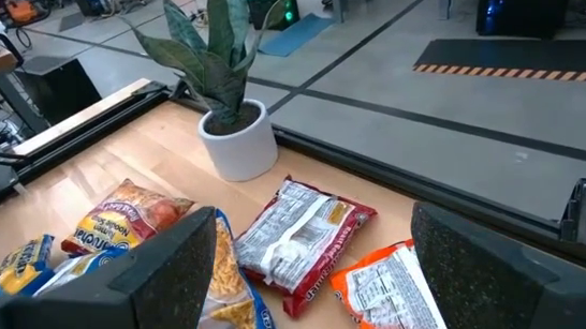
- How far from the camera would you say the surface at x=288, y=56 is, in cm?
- 307.4 centimetres
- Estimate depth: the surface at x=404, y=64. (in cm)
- 251.0 centimetres
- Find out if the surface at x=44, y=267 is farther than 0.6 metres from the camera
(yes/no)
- No
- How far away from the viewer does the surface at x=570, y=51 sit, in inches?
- 85.8 inches
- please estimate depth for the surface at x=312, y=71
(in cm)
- 273.6 centimetres
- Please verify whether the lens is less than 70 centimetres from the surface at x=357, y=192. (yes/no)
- Yes
